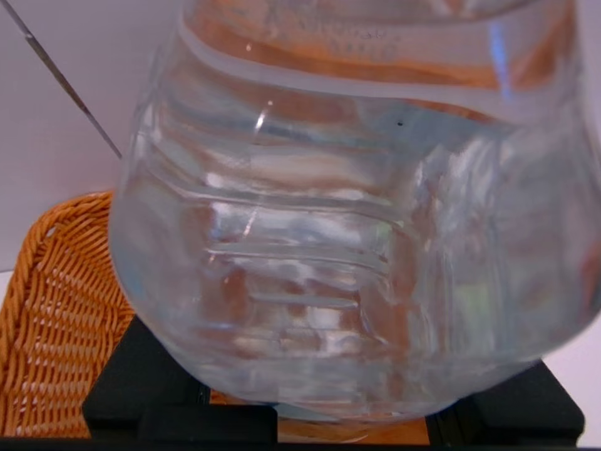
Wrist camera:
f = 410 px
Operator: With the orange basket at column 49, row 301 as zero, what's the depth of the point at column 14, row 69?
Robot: -45mm
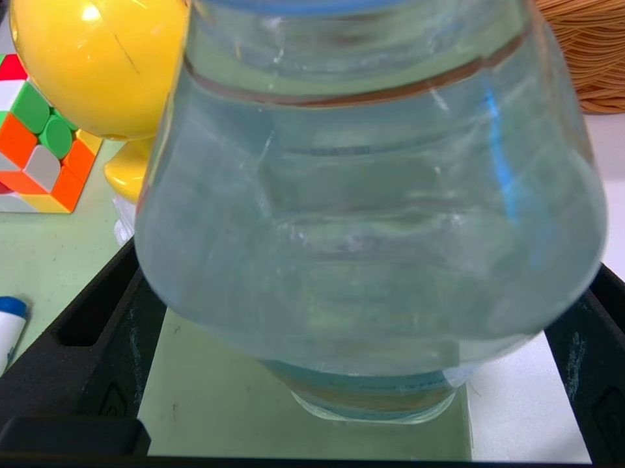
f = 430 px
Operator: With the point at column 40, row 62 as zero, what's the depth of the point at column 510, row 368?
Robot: 51mm
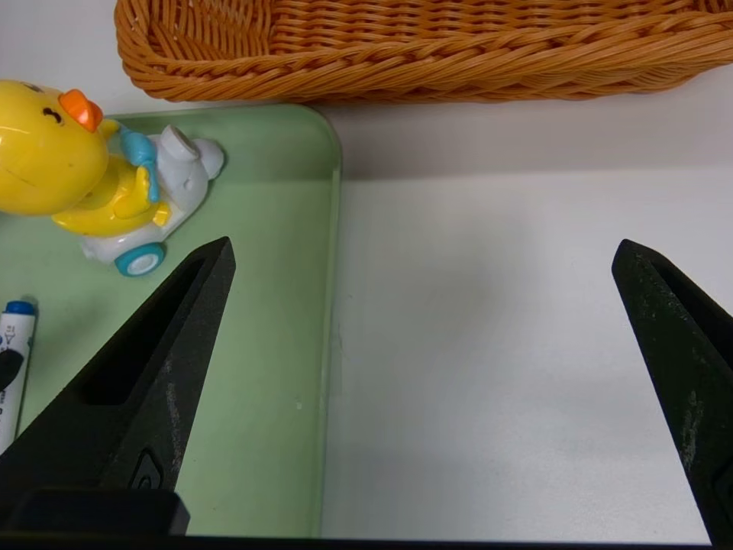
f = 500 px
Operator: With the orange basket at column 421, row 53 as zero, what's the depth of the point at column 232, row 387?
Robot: 83mm
